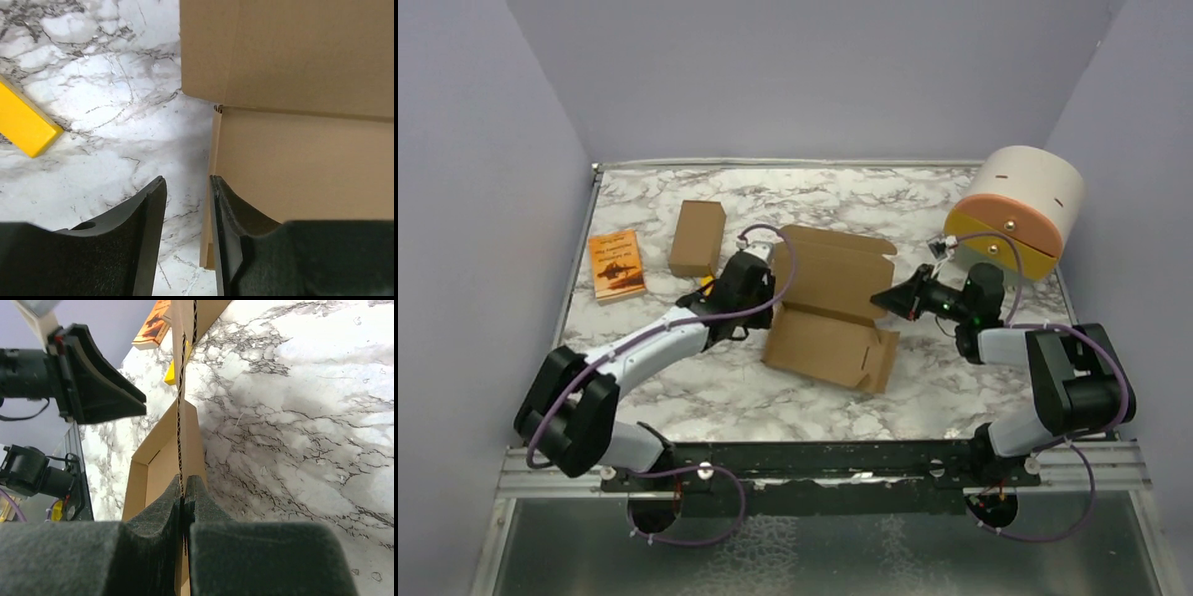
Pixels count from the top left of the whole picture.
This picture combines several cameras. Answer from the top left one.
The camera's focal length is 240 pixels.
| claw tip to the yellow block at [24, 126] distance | 5.2 in |
